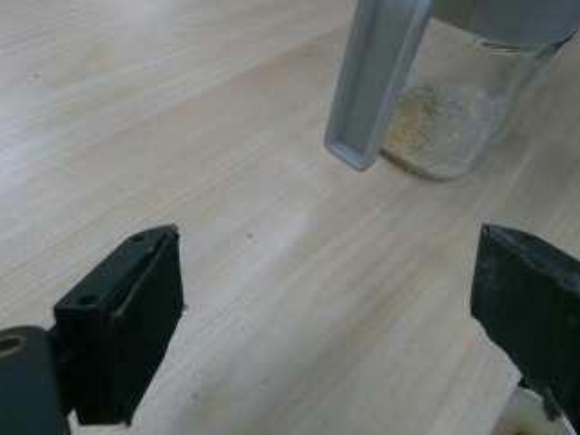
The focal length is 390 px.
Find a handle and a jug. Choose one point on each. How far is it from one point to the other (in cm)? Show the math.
Handle: pixel (390, 20), depth ≈ 11.7 cm
Jug: pixel (481, 44), depth ≈ 13.2 cm
Difference across the image ≈ 3.5 cm
Depth difference = 13.2 − 11.7 = 1.5 cm
Straight-line distance = √(difference across the image² + depth difference²) = √(3.5² + 1.5²) = 3.8 cm
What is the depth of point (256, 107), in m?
0.205
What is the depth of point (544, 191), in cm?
18.8
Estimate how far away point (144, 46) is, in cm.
23.0
